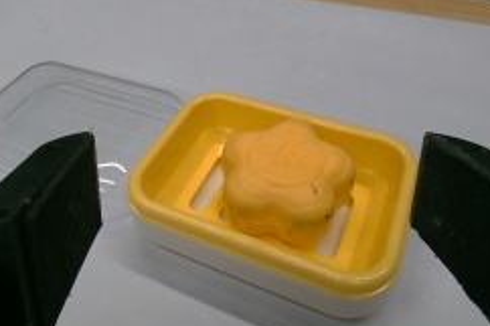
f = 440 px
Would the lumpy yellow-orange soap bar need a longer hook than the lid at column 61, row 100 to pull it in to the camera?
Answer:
No
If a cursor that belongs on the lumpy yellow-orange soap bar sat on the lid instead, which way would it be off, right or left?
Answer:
Left
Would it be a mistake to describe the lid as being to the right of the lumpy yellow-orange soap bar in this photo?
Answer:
Yes
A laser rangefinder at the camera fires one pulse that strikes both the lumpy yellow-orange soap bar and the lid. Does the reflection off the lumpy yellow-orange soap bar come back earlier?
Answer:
Yes
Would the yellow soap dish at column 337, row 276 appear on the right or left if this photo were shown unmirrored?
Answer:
Right
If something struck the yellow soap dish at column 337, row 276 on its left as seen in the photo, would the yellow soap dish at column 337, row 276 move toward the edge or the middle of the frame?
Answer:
The edge
